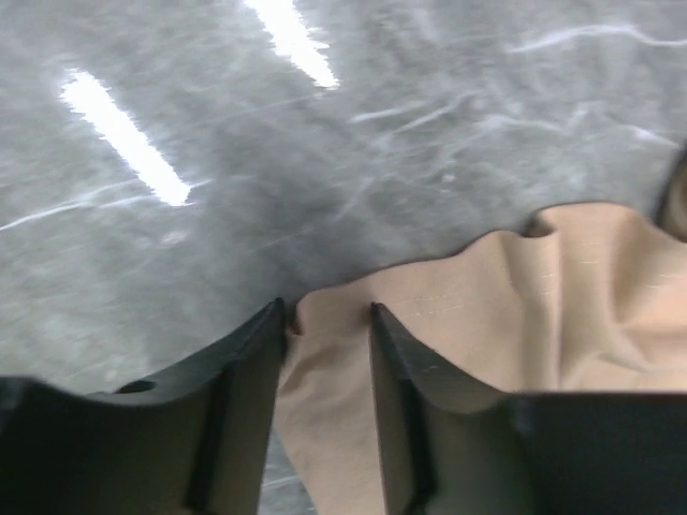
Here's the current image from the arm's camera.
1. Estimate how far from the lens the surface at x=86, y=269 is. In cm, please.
13.6 cm
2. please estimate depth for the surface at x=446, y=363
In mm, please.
92 mm
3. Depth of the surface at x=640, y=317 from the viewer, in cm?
15.8 cm
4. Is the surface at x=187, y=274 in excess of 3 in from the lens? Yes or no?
yes
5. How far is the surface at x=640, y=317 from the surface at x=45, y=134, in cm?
21.1 cm
